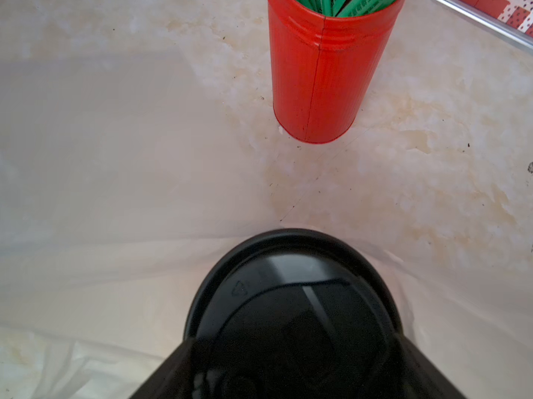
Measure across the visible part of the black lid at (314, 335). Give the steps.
Real span ≈ 8.1 cm
Opposite edges: (184, 335), (392, 335)
Span in the image = 392 − 184 = 208 px
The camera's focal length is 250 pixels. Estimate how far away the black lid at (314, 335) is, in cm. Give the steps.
Depth = focal length × real span ÷ span in the image = 250 × 8.1 ÷ 208 = 9.7 cm
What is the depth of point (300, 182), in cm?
30.0
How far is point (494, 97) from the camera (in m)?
0.34
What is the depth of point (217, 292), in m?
0.10
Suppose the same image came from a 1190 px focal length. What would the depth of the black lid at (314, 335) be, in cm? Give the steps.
Depth = focal length × real span ÷ span in the image = 1190 × 8.1 ÷ 208 = 46.3 cm
